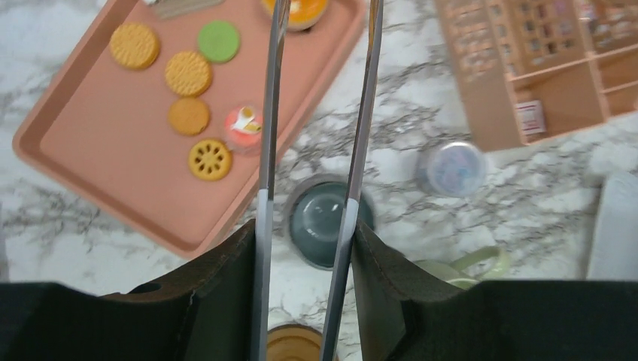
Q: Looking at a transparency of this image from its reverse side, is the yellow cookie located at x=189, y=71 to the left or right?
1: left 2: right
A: 2
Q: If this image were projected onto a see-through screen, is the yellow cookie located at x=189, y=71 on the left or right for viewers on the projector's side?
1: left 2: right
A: 1
